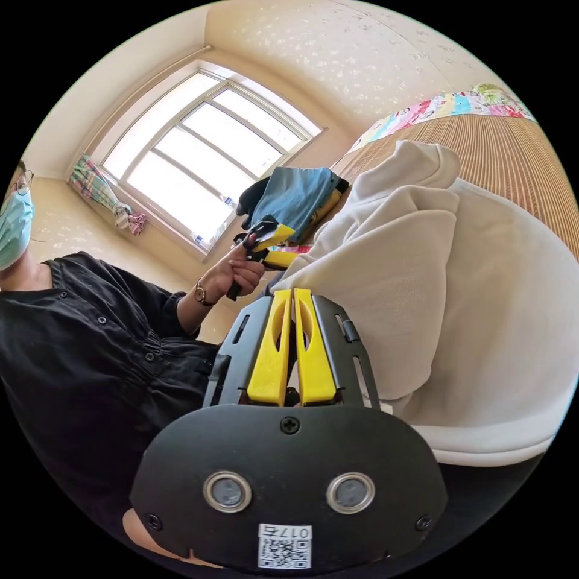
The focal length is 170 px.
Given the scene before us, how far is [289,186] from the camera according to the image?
0.627 meters

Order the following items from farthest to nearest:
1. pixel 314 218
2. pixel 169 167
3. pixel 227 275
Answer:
pixel 169 167 → pixel 314 218 → pixel 227 275

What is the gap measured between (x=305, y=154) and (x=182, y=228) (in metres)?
1.535

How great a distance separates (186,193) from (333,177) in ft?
5.581

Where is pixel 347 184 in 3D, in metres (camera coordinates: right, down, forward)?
(0.234, -0.445, 0.579)

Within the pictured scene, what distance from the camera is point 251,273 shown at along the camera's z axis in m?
0.318

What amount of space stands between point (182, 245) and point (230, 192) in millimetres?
759

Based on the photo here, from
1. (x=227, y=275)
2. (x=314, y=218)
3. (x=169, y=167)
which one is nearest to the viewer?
(x=227, y=275)

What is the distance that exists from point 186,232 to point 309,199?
5.214 feet

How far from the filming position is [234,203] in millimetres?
1560

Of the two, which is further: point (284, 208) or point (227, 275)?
point (284, 208)

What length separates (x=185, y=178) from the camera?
4.520 feet

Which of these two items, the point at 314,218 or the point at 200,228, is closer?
the point at 314,218

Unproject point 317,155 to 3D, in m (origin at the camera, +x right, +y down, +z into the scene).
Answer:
(0.297, -1.495, 1.439)

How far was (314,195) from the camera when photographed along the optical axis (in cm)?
54.4

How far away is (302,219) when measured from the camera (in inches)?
21.81

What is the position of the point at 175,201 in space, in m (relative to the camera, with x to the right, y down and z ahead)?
(-1.244, -1.022, 1.430)

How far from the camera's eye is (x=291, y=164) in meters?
1.438

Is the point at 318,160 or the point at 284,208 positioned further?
the point at 318,160

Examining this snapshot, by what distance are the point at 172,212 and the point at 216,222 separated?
1.778 ft

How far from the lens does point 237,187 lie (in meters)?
1.567

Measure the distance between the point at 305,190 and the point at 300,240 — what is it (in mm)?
203

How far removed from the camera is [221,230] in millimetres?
1604
